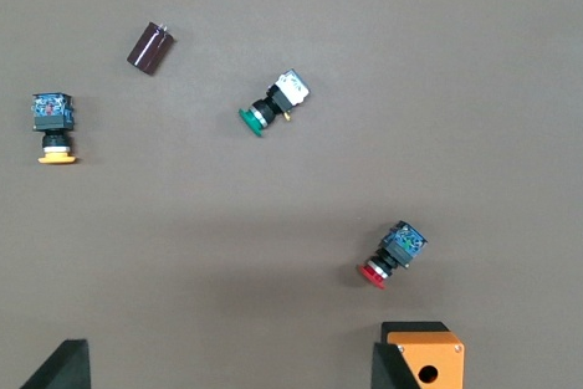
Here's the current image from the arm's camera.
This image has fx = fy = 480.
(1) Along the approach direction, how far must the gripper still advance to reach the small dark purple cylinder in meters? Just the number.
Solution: 0.391
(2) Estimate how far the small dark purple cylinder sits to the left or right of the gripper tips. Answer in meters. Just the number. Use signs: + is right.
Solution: -0.107
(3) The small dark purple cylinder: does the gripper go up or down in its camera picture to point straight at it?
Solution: up
